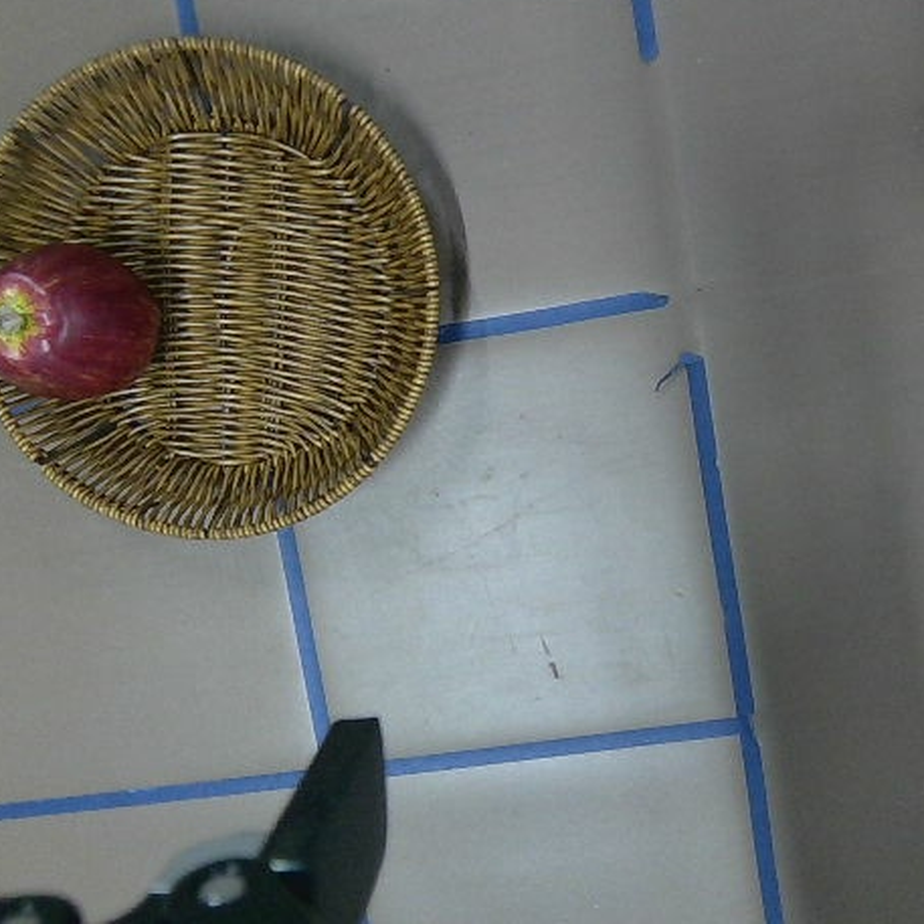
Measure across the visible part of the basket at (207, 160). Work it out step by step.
Actual size ≈ 25.0 cm
Edges: (200, 39), (200, 538)
Size in pixels = 538 − 39 = 499 px
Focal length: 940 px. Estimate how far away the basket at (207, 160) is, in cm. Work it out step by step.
Depth = focal length × actual size / size in pixels = 940 × 25.0 / 499 = 47.1 cm
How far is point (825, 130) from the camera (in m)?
0.481
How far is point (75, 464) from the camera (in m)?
0.496
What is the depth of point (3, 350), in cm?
43.7
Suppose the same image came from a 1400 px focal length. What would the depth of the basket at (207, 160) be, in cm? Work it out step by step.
Depth = focal length × actual size / size in pixels = 1400 × 25.0 / 499 = 70.1 cm
